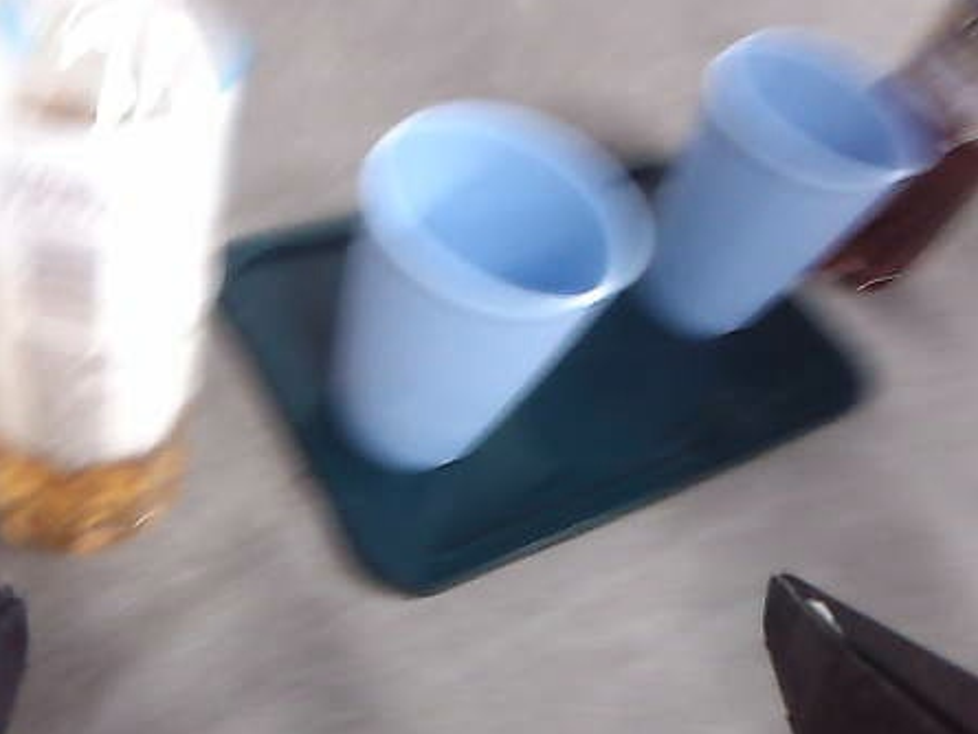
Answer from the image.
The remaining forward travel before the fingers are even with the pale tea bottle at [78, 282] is 3.8 inches.
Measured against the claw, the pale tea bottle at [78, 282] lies left.
